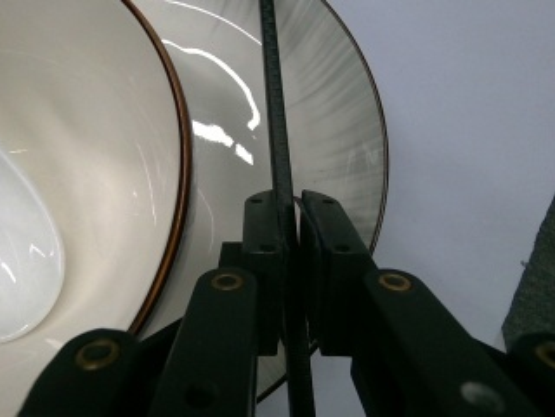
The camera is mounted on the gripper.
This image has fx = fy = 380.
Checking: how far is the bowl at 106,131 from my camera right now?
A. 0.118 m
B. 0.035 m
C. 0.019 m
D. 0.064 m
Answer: A
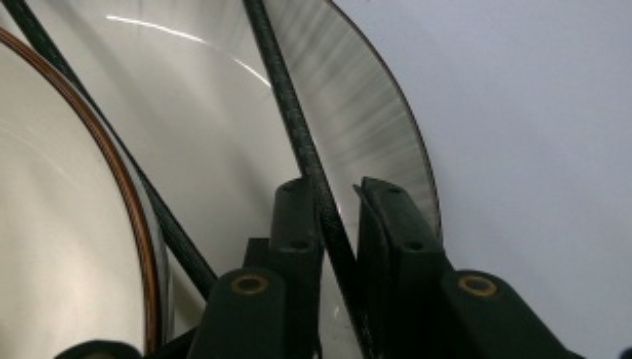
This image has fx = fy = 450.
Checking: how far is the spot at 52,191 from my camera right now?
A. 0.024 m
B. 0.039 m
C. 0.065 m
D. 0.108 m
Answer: D
